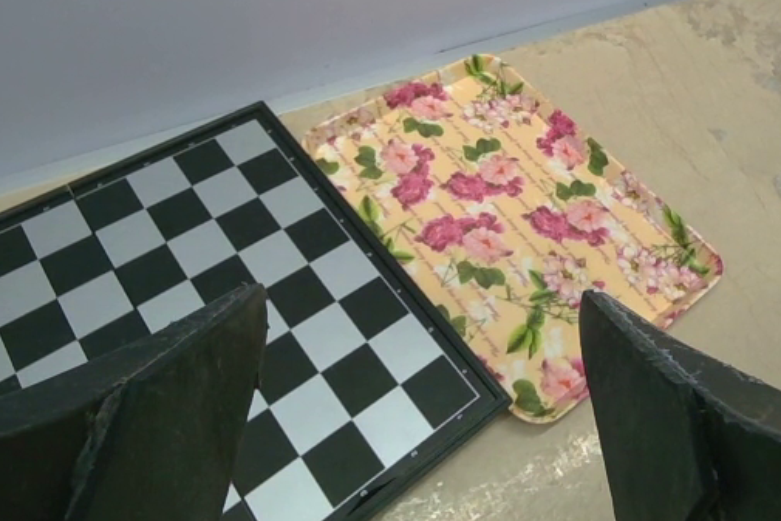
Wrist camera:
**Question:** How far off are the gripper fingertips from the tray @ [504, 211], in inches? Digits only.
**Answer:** 13.3

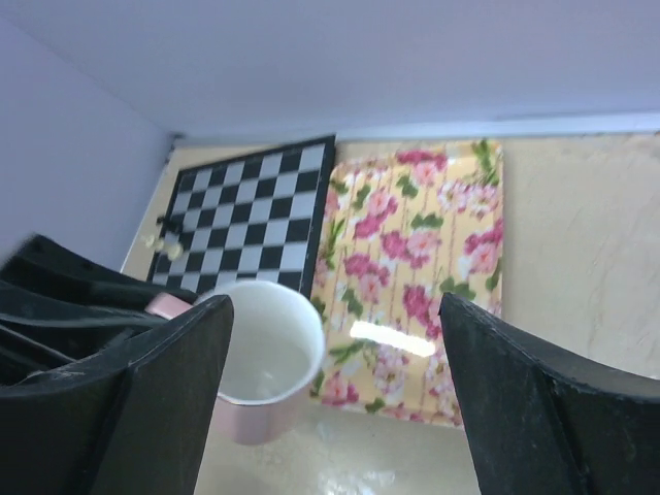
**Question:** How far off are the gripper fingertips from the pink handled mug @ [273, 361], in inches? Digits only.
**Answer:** 6.2

